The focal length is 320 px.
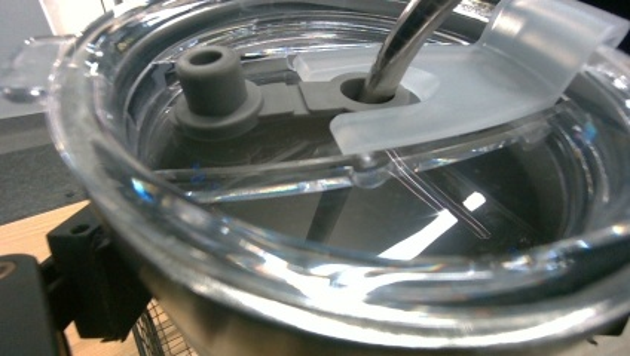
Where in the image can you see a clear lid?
(312, 215)

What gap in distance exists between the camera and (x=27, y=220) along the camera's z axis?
33.5 cm

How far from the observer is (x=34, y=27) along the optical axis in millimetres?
1323

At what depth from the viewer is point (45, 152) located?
1336 mm

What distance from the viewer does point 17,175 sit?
122.2 centimetres

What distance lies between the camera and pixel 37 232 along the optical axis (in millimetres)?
327

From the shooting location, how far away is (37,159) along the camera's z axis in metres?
1.30

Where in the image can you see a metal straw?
(404,40)

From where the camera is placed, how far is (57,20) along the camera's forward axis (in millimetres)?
1349
